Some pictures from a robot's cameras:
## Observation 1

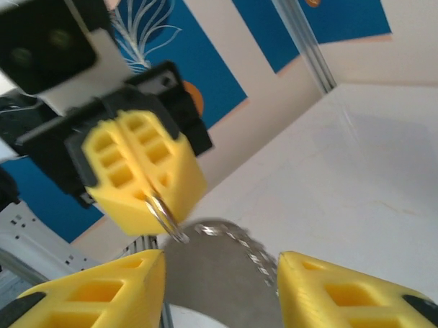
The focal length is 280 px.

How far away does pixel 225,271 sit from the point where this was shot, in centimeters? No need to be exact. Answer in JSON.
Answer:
{"result_cm": 13}
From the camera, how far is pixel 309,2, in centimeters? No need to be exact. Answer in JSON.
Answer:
{"result_cm": 72}
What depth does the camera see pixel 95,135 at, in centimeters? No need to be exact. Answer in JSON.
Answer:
{"result_cm": 14}
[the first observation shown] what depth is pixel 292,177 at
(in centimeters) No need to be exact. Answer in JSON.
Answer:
{"result_cm": 64}
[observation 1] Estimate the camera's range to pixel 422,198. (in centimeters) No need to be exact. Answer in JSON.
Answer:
{"result_cm": 41}
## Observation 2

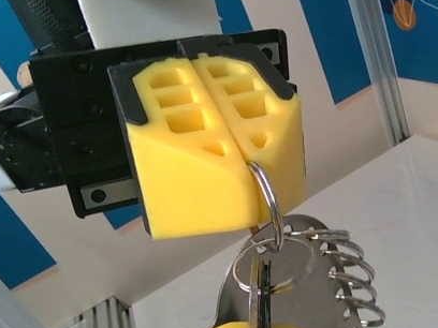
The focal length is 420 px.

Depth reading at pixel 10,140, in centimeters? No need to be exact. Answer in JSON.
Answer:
{"result_cm": 27}
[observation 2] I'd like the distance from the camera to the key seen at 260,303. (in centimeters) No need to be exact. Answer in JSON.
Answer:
{"result_cm": 8}
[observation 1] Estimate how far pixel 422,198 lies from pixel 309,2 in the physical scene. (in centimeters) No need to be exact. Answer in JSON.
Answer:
{"result_cm": 57}
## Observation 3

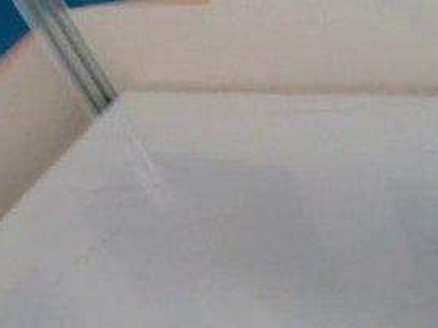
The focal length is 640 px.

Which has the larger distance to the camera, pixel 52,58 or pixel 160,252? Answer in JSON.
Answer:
{"result": "pixel 52,58"}
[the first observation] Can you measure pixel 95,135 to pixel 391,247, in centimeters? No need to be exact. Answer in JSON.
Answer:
{"result_cm": 41}
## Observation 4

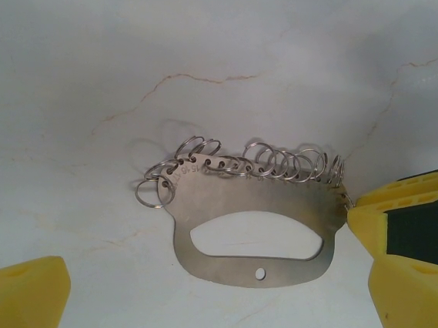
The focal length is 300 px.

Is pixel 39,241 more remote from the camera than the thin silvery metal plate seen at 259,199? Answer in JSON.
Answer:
{"result": false}
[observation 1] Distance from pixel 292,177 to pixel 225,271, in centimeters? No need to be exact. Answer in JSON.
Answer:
{"result_cm": 53}
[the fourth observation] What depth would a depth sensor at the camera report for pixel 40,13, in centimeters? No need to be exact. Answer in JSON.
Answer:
{"result_cm": 18}
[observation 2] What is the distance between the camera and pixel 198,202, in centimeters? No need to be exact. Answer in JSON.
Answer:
{"result_cm": 11}
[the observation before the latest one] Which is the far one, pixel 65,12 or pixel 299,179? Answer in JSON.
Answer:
{"result": "pixel 65,12"}
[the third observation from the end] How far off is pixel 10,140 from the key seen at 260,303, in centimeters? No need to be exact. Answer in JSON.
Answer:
{"result_cm": 24}
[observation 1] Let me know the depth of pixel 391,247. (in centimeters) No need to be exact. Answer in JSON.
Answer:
{"result_cm": 39}
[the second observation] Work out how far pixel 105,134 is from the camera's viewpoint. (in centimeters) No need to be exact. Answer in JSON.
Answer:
{"result_cm": 17}
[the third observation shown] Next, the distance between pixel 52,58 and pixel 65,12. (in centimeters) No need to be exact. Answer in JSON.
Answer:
{"result_cm": 7}
